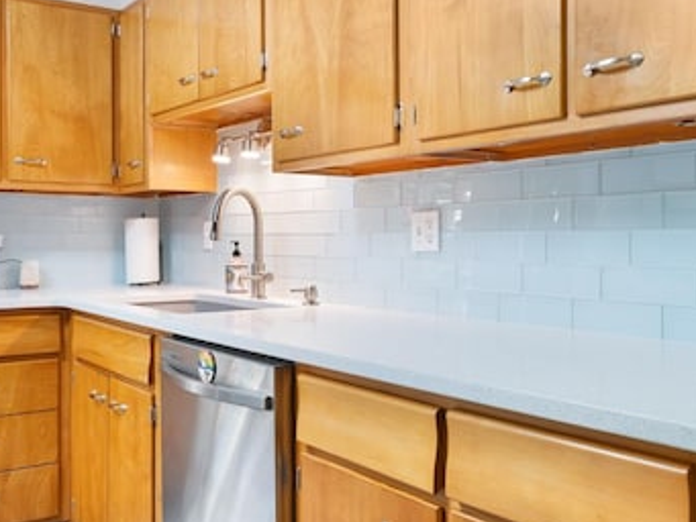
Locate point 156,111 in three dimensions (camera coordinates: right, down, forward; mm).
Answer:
(-717, -562, 2867)

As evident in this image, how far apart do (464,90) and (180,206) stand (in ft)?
6.71

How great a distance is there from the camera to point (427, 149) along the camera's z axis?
1.72m

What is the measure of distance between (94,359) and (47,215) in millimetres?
1094

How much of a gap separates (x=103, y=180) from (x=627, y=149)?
7.29 ft

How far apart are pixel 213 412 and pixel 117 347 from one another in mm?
656

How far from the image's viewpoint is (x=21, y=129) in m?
2.97

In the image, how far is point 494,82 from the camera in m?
1.53

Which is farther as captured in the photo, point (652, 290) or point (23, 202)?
point (23, 202)

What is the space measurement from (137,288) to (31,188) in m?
0.57

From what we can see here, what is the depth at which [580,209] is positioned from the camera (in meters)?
1.71

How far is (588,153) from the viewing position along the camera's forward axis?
170 centimetres

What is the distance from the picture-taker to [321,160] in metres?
2.02

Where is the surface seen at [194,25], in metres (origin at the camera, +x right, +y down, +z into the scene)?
(-0.52, -0.80, 2.59)

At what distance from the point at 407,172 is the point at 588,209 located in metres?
0.60

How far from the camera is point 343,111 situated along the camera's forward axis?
1936 millimetres

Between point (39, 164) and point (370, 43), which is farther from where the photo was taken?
point (39, 164)

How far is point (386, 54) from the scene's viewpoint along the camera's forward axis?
181 centimetres

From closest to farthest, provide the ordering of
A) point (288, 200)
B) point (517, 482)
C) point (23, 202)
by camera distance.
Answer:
point (517, 482) < point (288, 200) < point (23, 202)

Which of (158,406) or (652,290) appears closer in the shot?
(652,290)

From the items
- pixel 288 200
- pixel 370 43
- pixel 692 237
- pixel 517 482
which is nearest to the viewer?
pixel 517 482

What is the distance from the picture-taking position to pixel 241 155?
2.88 metres

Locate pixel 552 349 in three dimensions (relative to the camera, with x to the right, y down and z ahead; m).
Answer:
(0.38, 0.17, 1.45)
